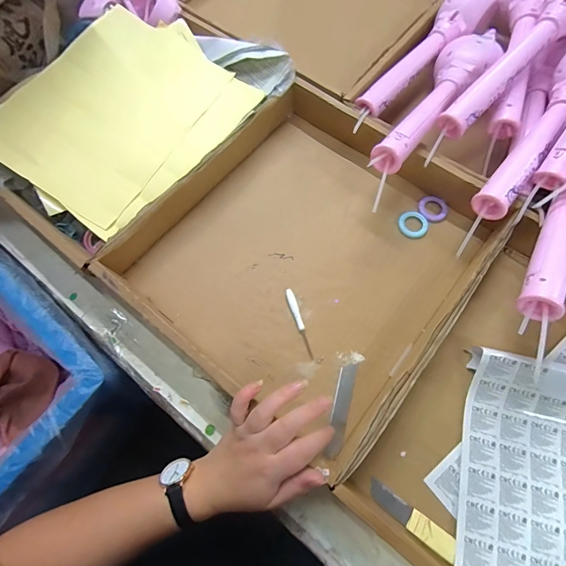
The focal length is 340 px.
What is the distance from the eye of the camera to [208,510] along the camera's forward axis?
31.5cm

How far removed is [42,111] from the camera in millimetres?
438

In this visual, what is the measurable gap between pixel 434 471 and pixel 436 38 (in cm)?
57.0

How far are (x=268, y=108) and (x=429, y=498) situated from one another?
50.1 cm

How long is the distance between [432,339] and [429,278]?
3.87 inches

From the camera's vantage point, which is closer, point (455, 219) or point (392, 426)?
point (392, 426)

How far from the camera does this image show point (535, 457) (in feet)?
1.147

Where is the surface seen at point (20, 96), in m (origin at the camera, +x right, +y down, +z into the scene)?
(-0.344, -0.244, 0.450)

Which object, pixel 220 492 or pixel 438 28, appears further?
pixel 438 28

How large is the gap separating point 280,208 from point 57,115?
12.04 inches

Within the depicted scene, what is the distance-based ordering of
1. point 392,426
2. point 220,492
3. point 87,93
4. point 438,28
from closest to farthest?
point 220,492
point 392,426
point 87,93
point 438,28

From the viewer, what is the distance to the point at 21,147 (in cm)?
41.9

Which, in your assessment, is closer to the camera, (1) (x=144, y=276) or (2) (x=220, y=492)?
(2) (x=220, y=492)

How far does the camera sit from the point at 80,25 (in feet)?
1.617

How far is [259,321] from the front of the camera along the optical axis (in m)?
0.413

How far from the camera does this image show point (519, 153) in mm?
399

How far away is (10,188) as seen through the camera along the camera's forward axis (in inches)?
16.89

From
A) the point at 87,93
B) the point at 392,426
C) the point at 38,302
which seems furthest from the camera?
the point at 87,93

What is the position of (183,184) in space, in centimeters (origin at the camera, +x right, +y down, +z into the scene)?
(-12.6, -12.5, 43.5)

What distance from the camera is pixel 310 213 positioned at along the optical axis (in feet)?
1.523

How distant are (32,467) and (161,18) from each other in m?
0.607

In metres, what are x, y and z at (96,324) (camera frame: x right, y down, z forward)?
(-0.228, 0.051, 0.421)

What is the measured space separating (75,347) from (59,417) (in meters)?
0.073
